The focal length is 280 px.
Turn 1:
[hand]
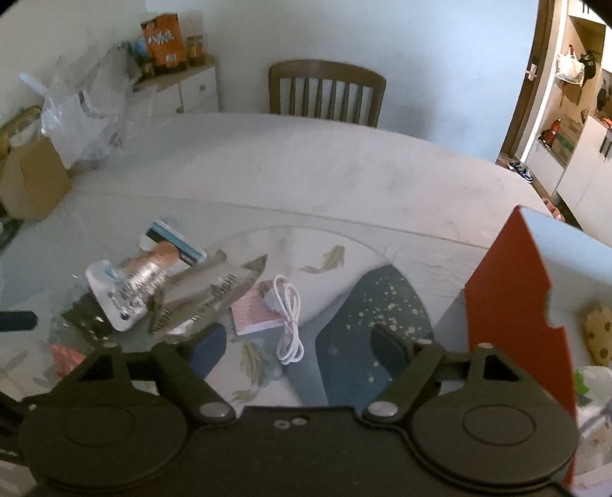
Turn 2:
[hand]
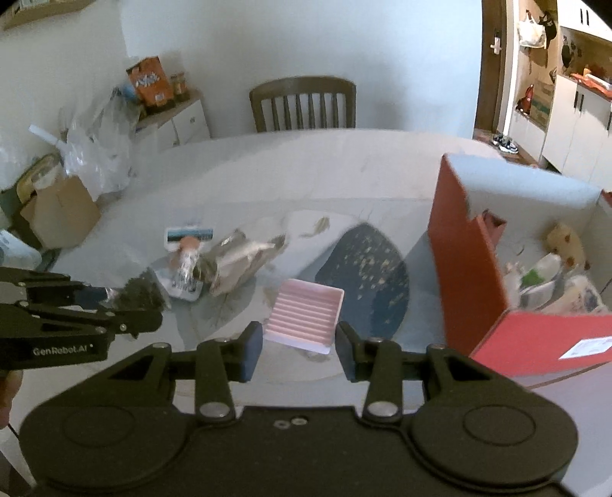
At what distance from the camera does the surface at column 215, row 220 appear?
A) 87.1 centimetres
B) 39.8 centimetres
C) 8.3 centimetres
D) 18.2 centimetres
B) 39.8 centimetres

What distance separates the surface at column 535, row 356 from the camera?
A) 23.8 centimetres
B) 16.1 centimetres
B) 16.1 centimetres

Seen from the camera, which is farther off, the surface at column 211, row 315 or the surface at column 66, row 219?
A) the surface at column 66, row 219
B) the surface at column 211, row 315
A) the surface at column 66, row 219

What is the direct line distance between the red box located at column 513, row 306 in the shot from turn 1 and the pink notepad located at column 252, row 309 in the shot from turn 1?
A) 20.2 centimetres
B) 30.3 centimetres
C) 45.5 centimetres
A) 20.2 centimetres

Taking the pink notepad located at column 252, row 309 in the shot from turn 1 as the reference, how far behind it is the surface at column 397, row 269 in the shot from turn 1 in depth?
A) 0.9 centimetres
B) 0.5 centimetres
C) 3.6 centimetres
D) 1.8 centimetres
C) 3.6 centimetres

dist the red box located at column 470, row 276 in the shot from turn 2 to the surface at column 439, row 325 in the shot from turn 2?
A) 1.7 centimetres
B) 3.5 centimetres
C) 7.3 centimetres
C) 7.3 centimetres

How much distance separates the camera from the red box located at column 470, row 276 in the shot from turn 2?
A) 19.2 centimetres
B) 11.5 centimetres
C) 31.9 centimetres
A) 19.2 centimetres

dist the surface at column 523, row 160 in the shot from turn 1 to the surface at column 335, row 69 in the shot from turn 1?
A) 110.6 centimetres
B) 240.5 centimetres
B) 240.5 centimetres

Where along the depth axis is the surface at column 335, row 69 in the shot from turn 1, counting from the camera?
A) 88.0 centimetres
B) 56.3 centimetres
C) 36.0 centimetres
A) 88.0 centimetres

